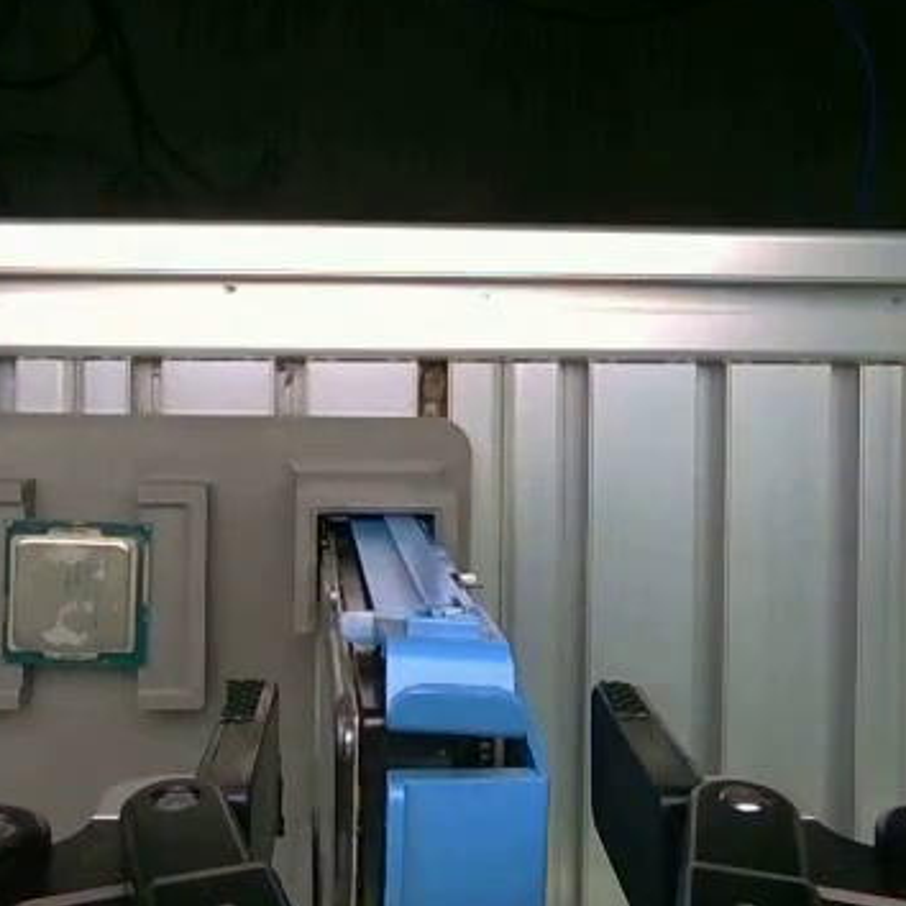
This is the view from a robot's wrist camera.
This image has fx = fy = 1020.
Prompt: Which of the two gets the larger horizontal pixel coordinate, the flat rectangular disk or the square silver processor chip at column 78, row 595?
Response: the flat rectangular disk

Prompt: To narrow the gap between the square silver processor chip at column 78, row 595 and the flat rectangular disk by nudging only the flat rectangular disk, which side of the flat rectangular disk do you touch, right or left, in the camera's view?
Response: right

